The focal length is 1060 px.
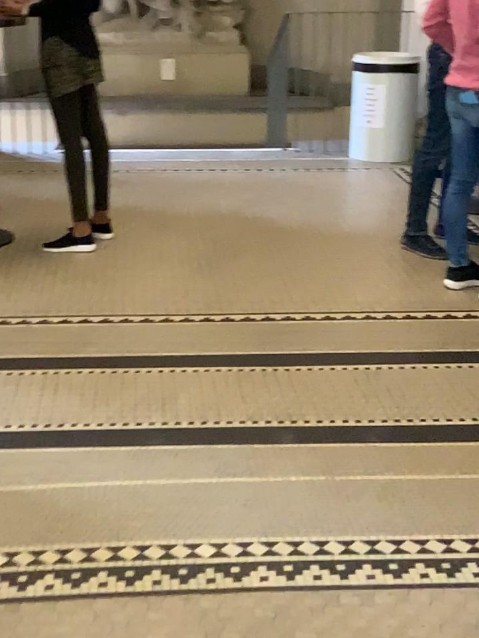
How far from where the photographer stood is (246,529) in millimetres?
2698

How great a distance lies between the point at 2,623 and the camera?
235cm

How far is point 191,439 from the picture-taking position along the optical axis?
3.17 metres

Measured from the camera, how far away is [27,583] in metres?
2.48

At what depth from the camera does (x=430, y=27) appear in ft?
14.3

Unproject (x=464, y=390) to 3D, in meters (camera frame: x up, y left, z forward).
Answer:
(-0.23, -0.73, 3.54)

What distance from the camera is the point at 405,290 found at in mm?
4533

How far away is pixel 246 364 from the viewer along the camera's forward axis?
148 inches

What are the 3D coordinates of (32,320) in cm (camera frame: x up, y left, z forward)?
(-1, 81, 412)

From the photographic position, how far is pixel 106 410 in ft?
11.1

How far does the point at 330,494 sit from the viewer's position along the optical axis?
2.87 metres
